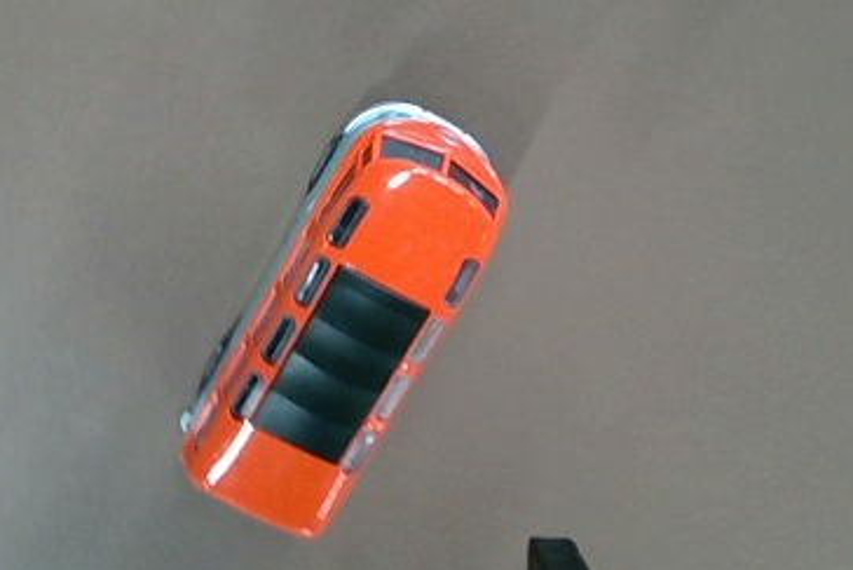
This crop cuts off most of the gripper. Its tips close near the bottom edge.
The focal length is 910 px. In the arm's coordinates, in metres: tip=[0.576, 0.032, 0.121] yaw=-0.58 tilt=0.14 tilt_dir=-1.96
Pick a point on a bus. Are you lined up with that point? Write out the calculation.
Bus: at (347, 338)
Going straight down, the gripper lands at: (274, 384)
Error right in the picture ~ 0.020 m
Error up in the picture ~ 0.013 m
Picture right, in the arm's axes = (cos(yaw), sin(yaw)) = (cos(-0.58), sin(-0.58)) = (0.836, -0.548)
Picture up, in the arm's axes = (-sin(yaw), cos(yaw)) = (0.548, 0.836)
Move = error right * picture right + error up * picture up = 0.020 * (0.836, -0.548) + 0.013 * (0.548, 0.836) = (0.024, 0.000) m
Target = tip + move = (0.576, 0.032) + (0.024, 0.000) = (0.600, 0.032) m
Distance to move = sqrt(0.024**2 + 0.000**2) = 0.024 m
Lined up (within 0.02 m)? 0.024 >= 0.02, so no
